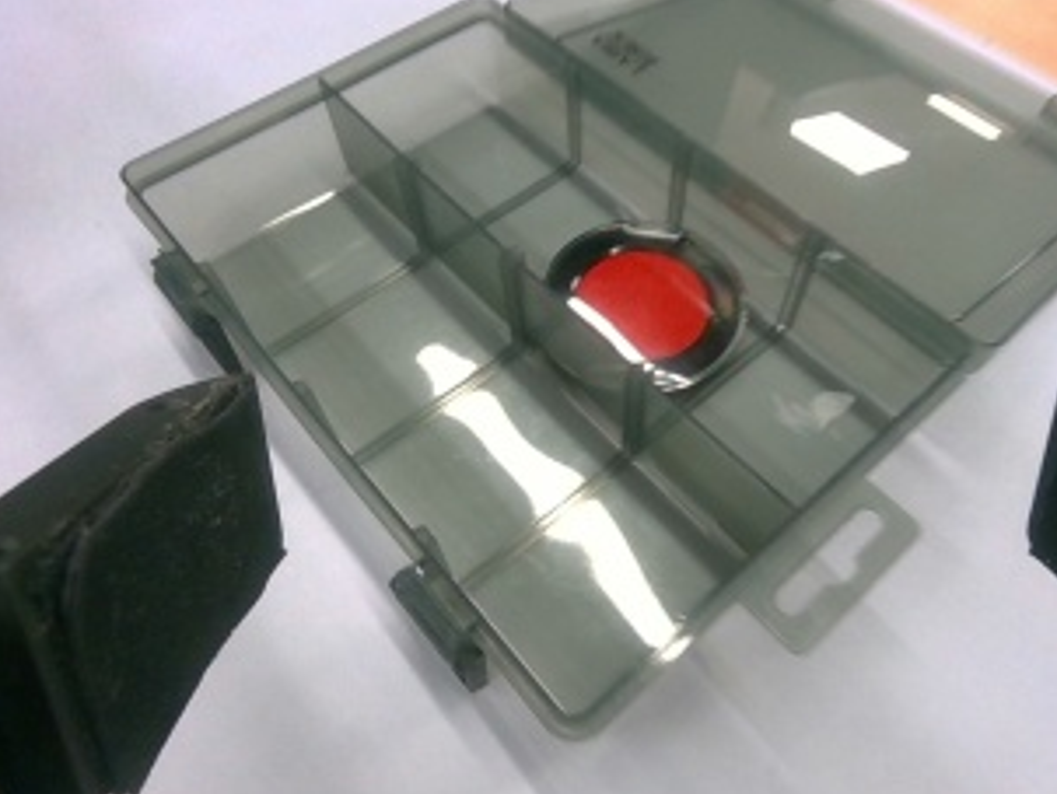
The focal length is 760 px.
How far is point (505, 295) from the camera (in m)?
0.218
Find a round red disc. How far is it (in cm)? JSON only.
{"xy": [642, 285], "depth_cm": 23.2}
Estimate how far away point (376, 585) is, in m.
0.195
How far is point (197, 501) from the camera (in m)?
0.072
